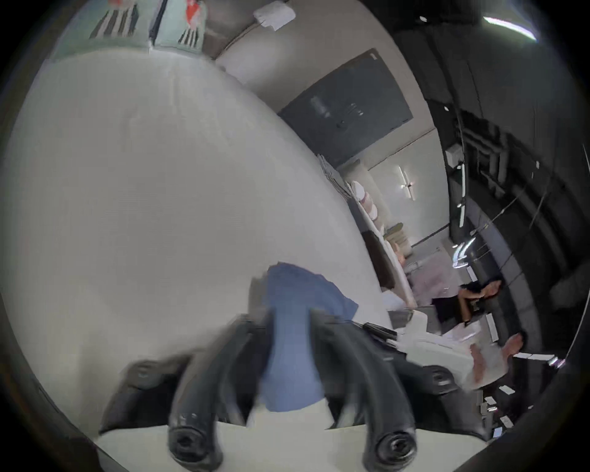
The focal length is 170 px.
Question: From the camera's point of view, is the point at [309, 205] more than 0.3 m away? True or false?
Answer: True.

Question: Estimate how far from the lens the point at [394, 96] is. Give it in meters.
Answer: Its depth is about 1.99 m.

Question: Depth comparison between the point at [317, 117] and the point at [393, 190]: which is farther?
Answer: The point at [393, 190] is further.

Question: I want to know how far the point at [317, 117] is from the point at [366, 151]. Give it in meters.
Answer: Estimated: 1.08 m.

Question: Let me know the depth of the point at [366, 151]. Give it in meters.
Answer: About 2.78 m.

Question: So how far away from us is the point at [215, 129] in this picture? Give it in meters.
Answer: Somewhere near 0.30 m.

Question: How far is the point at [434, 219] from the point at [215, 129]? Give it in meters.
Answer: Just about 5.80 m.

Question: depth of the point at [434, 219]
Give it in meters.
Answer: That's 4.14 m.

